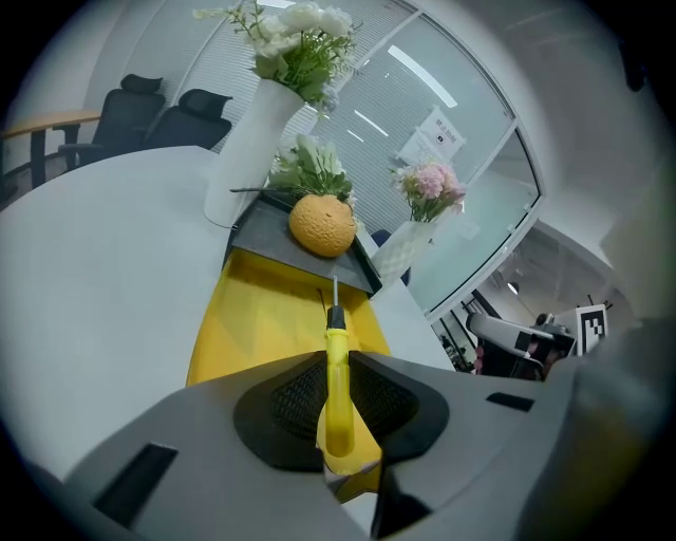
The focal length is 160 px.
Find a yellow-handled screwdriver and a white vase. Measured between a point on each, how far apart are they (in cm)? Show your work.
Yellow-handled screwdriver: pixel (339, 405), depth: about 8.5 cm
White vase: pixel (409, 241), depth: about 26.5 cm
Gap in the image plane: about 18.8 cm
Depth gap = 26.5 - 8.5 = 18.0 cm
Distance = sqrt(gap in the image plane^2 + depth gap^2) = sqrt(18.8^2 + 18.0^2) = 26.0 cm
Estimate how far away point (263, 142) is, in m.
0.185
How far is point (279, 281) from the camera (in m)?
0.216
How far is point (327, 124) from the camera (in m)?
0.754
